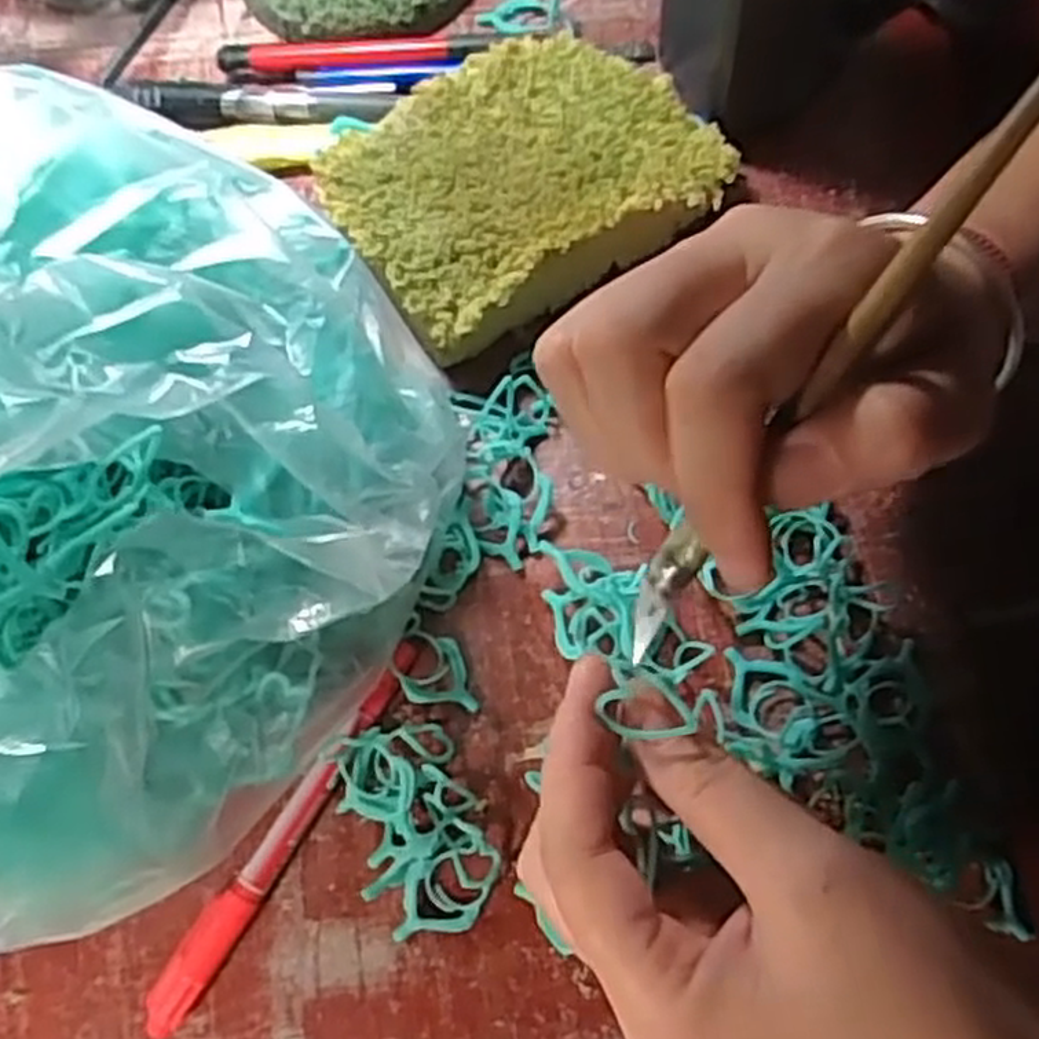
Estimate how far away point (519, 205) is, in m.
0.355
